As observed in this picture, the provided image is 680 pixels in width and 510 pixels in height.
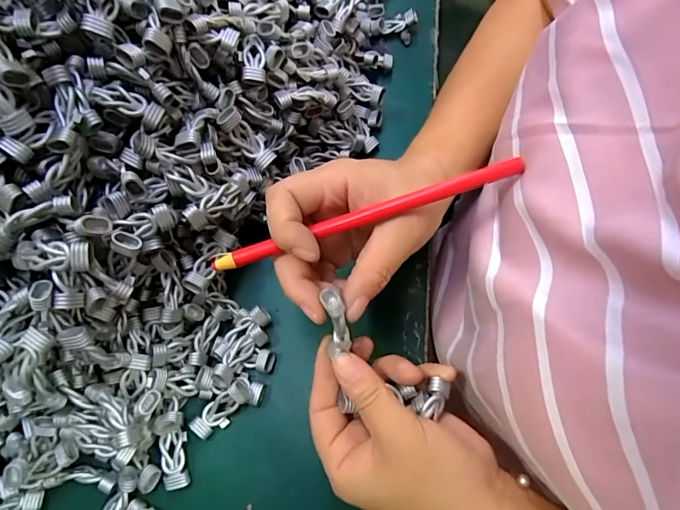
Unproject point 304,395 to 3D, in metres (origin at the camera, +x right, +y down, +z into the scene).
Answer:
(-0.025, 0.098, 0.298)

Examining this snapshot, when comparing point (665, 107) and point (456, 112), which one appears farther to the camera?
point (456, 112)

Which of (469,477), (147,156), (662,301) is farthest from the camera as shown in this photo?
(147,156)

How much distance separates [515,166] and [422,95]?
0.18m

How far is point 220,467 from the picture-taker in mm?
278

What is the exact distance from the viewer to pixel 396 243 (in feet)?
0.75

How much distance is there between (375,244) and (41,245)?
17.0cm

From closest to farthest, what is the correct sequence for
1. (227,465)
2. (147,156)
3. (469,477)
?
(469,477)
(147,156)
(227,465)

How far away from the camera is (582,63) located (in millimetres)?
197

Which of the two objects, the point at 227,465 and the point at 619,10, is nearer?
the point at 619,10

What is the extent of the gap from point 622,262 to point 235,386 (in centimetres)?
22.9

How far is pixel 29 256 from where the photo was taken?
0.724 feet

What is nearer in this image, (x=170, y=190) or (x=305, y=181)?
(x=305, y=181)

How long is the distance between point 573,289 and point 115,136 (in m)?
0.26

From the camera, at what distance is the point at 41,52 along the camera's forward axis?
0.772 feet

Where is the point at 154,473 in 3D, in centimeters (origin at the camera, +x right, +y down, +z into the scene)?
(-11.7, 13.8, 27.1)

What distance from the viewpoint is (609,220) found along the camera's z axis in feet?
0.62

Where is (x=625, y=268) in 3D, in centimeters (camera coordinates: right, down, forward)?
(11.8, 0.6, 17.8)

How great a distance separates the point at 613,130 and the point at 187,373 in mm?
279

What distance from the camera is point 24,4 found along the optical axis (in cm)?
23.4

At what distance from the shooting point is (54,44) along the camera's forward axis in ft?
0.78

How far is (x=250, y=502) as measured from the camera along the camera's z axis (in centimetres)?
27.3

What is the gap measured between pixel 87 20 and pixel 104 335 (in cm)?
17.5
